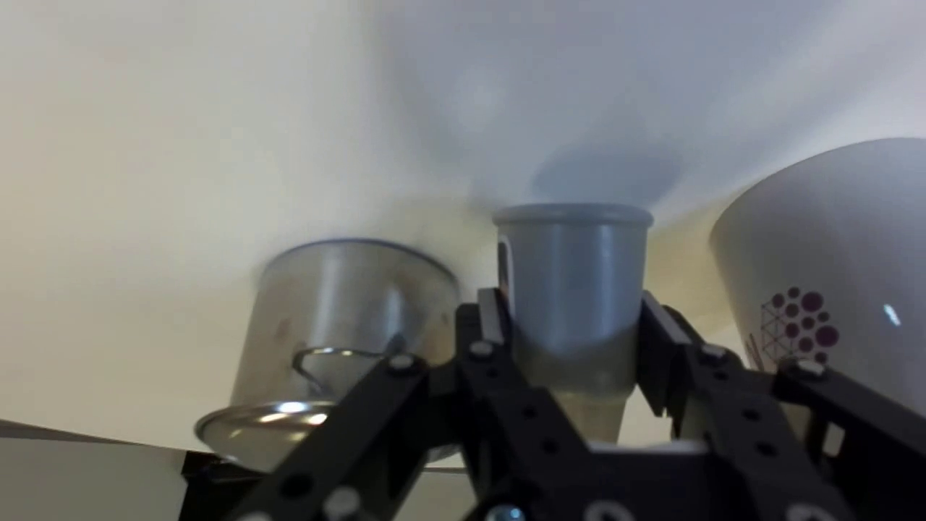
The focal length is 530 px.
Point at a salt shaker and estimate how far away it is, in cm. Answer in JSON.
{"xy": [579, 281], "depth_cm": 14.1}
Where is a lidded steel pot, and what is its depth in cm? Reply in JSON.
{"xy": [339, 311], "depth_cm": 18.8}
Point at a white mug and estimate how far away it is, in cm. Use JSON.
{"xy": [832, 267], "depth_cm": 15.1}
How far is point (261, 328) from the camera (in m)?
0.194
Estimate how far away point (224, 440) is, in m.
0.183
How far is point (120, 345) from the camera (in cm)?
29.0
